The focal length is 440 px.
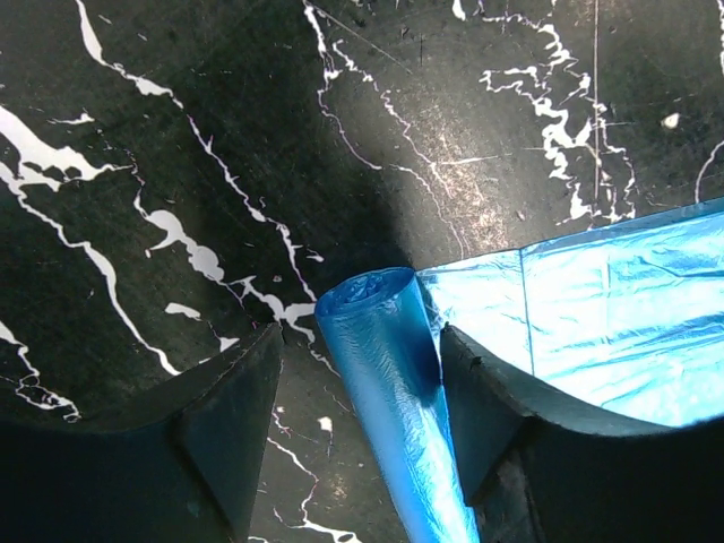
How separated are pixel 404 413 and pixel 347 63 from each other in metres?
0.102

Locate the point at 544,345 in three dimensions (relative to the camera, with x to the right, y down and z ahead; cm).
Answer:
(6.8, 2.6, 16.4)

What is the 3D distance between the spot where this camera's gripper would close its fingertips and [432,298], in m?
0.028

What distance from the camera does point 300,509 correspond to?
187mm

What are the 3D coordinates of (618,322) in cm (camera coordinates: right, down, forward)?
(9.5, 1.8, 16.3)

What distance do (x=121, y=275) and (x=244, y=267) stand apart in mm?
39

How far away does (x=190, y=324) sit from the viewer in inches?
5.84

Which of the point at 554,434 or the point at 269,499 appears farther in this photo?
the point at 269,499

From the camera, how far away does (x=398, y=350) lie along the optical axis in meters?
0.127

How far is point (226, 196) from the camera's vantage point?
13.3 centimetres

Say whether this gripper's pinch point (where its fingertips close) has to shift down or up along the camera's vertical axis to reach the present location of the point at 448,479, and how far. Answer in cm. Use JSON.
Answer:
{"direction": "down", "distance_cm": 4.8}

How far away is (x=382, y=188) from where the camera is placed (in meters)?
0.136

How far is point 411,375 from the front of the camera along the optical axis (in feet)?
0.429

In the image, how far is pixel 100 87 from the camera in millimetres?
118

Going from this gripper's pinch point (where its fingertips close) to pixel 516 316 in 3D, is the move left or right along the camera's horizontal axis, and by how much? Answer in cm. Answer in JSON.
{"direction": "right", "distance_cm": 5.7}

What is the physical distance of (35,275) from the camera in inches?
5.39

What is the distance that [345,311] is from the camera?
125 mm

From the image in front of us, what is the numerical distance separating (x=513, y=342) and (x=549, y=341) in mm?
14

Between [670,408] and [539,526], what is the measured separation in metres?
0.153

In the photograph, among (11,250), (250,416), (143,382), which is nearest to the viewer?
(250,416)

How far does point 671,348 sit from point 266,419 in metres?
0.155

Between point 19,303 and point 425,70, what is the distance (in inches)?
5.72

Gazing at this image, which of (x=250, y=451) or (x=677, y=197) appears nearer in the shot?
(x=250, y=451)

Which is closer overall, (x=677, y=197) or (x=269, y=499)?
(x=677, y=197)

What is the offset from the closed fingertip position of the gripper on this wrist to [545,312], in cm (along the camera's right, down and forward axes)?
(6.8, -0.6, 1.0)

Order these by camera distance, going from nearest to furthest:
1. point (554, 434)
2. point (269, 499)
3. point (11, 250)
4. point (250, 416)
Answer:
point (554, 434), point (250, 416), point (11, 250), point (269, 499)

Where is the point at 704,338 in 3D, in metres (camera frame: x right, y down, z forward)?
(0.132, 0.025, 0.169)
